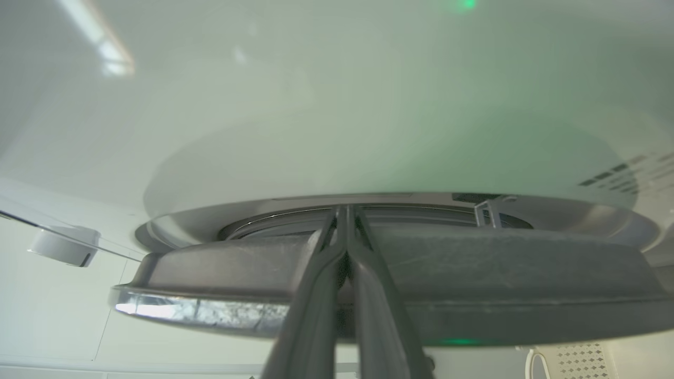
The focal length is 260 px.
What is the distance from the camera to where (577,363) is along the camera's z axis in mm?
363
